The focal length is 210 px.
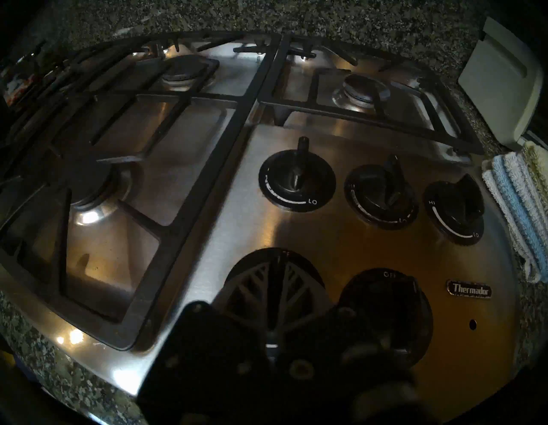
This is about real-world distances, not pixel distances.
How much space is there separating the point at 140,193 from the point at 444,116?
395 mm

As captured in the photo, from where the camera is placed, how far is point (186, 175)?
0.212 meters

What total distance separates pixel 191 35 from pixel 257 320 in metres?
0.485

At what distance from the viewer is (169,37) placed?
349 millimetres

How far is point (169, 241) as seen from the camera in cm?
13.1

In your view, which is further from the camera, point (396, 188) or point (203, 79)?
point (203, 79)

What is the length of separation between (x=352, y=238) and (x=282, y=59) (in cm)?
26.1

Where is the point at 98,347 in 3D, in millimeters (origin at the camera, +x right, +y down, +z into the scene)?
(-116, 92, 112)

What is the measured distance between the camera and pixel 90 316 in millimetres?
103

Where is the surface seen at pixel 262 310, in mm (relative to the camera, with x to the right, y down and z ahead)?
(-3, 40, 81)

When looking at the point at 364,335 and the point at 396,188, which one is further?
the point at 396,188

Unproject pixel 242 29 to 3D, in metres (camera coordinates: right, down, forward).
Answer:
(-0.059, -0.379, 0.387)

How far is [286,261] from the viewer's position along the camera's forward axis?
0.376 feet

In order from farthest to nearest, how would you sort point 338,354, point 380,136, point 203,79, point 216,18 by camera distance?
point 216,18 → point 203,79 → point 380,136 → point 338,354

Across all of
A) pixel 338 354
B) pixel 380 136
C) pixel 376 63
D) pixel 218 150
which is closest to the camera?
pixel 338 354

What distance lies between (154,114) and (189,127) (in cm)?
4.3

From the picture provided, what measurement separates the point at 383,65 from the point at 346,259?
347 millimetres

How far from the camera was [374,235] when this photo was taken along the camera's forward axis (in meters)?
0.158

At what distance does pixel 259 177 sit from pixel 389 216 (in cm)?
11.3

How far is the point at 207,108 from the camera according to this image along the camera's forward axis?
26.2 centimetres

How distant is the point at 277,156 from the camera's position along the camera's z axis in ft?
0.636

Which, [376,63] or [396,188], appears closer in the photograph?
[396,188]

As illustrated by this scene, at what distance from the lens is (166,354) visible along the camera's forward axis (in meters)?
0.056
